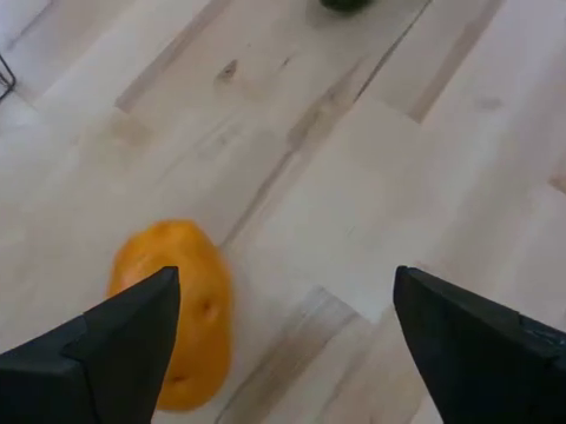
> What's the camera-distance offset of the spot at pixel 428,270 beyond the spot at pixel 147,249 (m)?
0.059 meters
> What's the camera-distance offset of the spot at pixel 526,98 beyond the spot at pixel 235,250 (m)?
0.043 meters
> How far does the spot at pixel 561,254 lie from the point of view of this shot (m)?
0.247 meters
